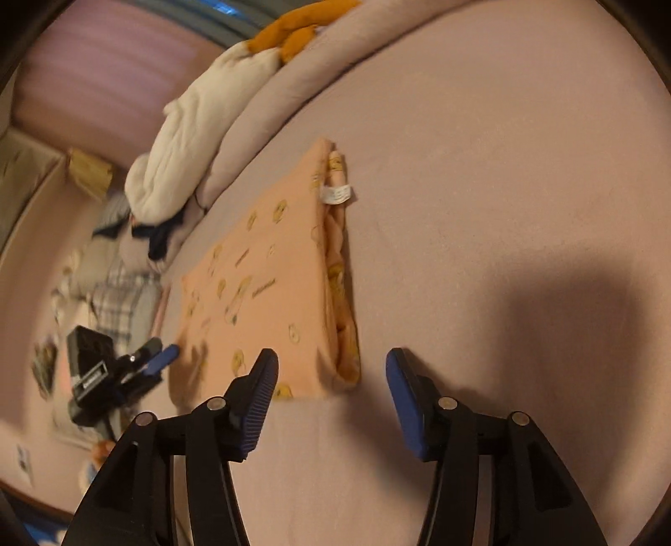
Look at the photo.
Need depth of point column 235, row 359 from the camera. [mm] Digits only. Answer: 201
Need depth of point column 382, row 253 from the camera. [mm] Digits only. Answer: 141
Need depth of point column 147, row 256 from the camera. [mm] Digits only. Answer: 729
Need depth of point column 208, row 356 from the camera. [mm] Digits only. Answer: 245
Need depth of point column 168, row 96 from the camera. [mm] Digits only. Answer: 768
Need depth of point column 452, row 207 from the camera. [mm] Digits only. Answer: 116
